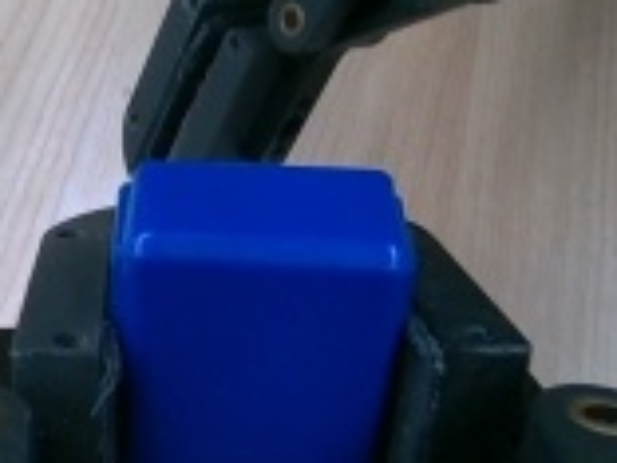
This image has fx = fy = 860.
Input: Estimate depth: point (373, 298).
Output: Roughly 0.077 meters.
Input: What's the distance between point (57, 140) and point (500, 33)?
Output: Roughly 0.114 meters.
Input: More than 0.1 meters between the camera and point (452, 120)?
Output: Yes.
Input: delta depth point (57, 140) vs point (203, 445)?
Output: Roughly 0.130 meters.
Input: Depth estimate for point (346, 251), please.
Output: Roughly 0.076 meters.
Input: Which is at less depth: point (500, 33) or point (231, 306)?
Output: Point (231, 306).
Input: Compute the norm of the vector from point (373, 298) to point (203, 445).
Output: Roughly 0.022 meters.
